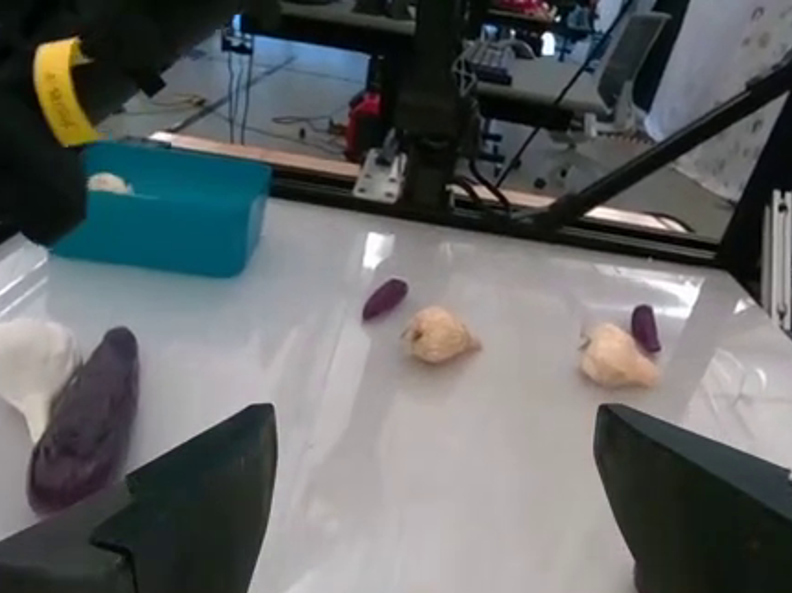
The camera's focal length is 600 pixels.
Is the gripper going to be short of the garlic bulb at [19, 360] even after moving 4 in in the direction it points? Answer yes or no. Yes.
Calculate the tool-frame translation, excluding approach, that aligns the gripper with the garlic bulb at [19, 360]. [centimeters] 21.3 left, 6.9 down
